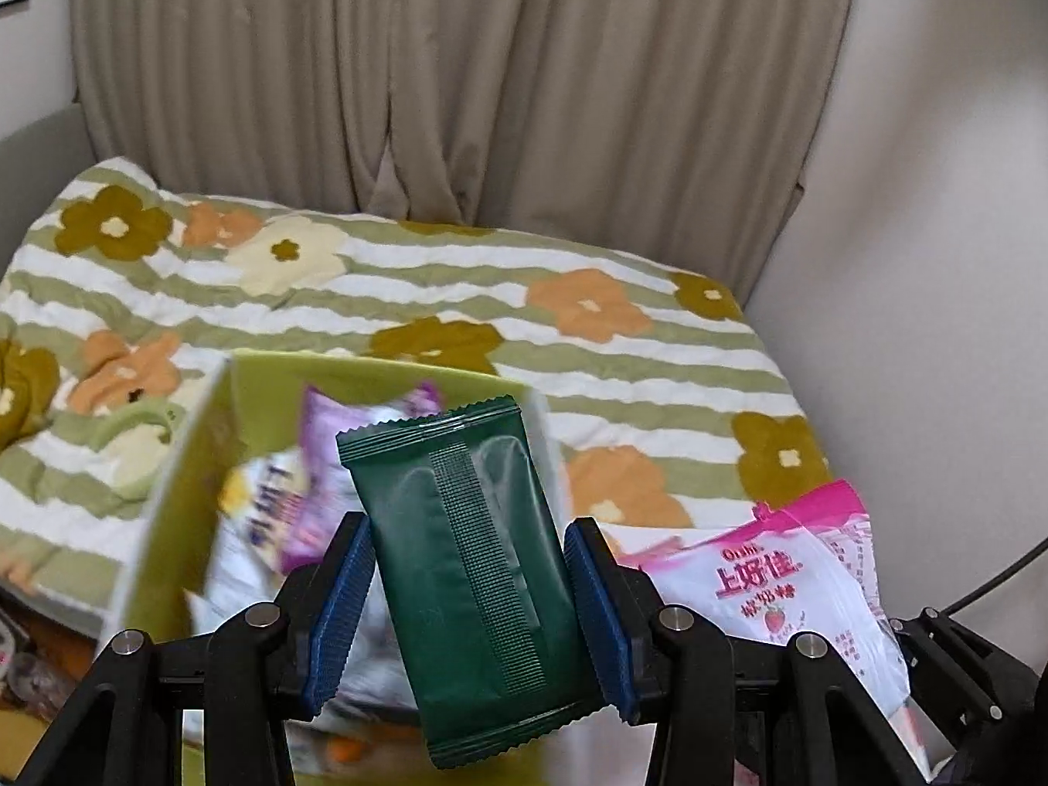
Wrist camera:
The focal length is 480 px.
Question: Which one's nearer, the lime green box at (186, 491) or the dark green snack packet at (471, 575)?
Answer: dark green snack packet

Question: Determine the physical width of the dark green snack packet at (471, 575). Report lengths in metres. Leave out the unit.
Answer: 0.04

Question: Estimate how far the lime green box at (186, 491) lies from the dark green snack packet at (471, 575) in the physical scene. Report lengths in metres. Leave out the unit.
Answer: 0.27

